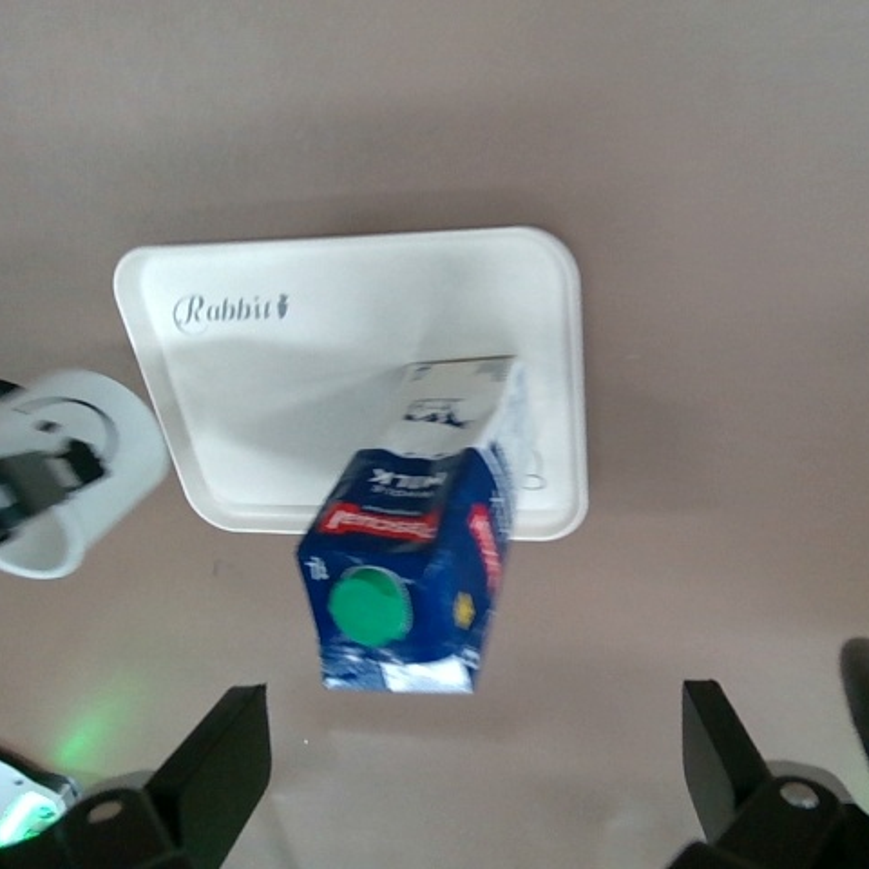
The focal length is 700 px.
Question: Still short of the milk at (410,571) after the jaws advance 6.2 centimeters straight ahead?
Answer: Yes

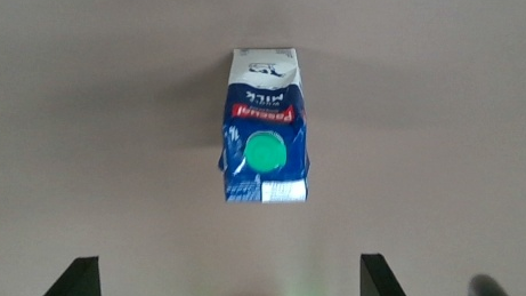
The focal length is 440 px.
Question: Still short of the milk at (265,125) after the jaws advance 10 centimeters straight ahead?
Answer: Yes

